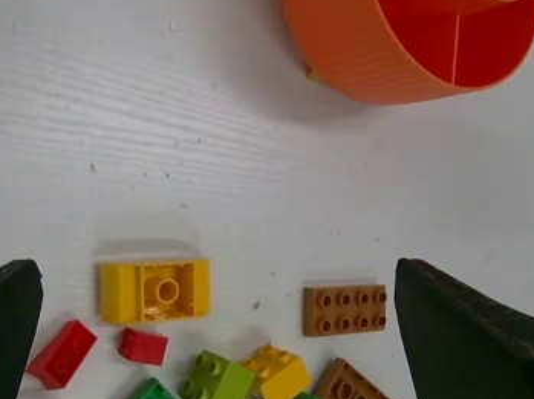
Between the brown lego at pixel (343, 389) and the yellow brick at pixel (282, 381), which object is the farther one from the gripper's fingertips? The brown lego
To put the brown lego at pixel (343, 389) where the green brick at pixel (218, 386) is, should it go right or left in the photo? Left
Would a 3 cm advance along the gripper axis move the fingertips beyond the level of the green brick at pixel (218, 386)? No
